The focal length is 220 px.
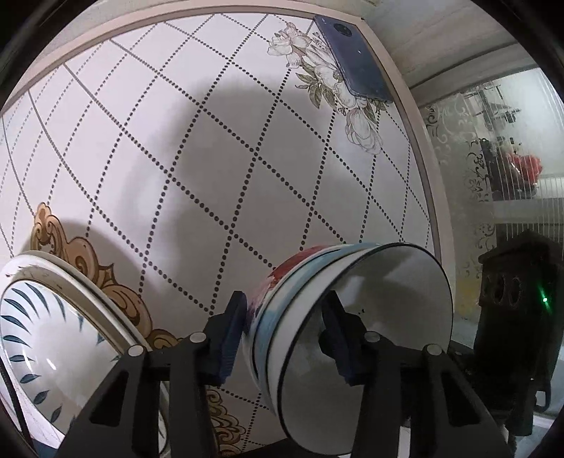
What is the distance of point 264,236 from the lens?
17.0 centimetres

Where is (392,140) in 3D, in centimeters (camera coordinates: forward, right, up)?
(21.8, 12.9, 11.8)

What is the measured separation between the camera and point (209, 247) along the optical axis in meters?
0.16

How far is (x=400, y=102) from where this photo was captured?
9.00 inches

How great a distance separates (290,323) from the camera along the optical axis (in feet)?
0.24

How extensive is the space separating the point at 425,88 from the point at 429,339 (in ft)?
1.40

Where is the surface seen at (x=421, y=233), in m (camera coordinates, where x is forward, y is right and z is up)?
(0.238, 0.175, 0.008)

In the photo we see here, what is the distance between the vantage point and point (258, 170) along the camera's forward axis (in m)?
0.17

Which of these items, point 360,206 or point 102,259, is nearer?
point 102,259

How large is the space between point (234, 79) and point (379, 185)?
181 millimetres

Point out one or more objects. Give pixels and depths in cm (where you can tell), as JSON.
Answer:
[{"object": "table", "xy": [176, 141], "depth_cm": 14.4}, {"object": "plate", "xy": [46, 334]}]

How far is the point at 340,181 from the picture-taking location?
0.631ft

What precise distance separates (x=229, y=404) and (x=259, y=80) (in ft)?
1.01

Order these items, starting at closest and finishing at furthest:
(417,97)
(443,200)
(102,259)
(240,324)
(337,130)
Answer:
(240,324) → (102,259) → (337,130) → (443,200) → (417,97)

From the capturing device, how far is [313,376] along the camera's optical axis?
0.399 ft

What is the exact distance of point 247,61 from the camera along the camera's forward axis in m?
0.16

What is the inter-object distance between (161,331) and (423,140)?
38.2 centimetres

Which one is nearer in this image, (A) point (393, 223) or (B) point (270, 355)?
(B) point (270, 355)
